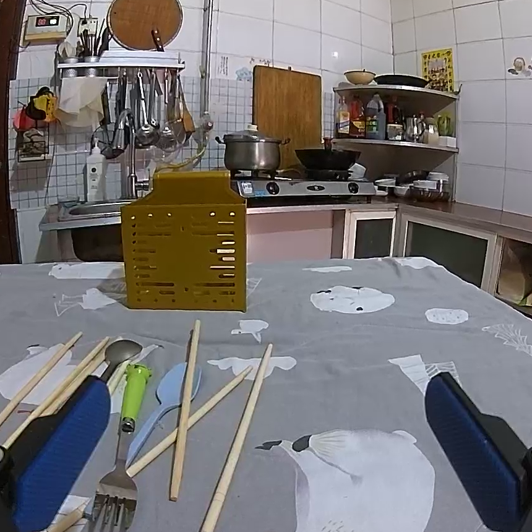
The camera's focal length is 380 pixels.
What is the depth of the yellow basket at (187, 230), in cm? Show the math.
True size ≈ 14.9 cm
Edge pixels: (122, 241), (245, 241)
Size in the image = 245 - 122 = 123 px
Depth = focal length · true size / size in the image = 380 · 14.9 / 123 = 46.0 cm
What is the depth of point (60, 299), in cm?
46.0
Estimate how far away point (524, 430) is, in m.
0.219
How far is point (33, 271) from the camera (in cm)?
56.6
